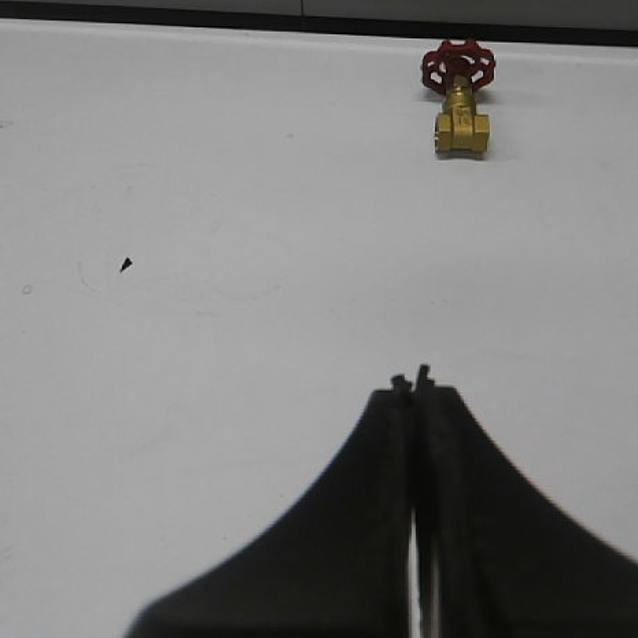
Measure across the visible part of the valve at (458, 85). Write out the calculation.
Actual span ≈ 7.1 cm
Endpoints: (458, 44), (458, 148)
Span in pixels = 148 − 44 = 104 px
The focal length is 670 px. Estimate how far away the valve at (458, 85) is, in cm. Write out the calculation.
Depth = focal length × actual span ÷ span in pixels = 670 × 7.1 ÷ 104 = 45.7 cm
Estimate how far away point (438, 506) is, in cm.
8.6
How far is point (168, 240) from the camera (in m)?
0.397
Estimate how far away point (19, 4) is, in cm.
52.2
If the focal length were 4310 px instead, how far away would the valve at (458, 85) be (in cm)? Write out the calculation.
Depth = focal length × actual span ÷ span in pixels = 4310 × 7.1 ÷ 104 = 294.2 cm
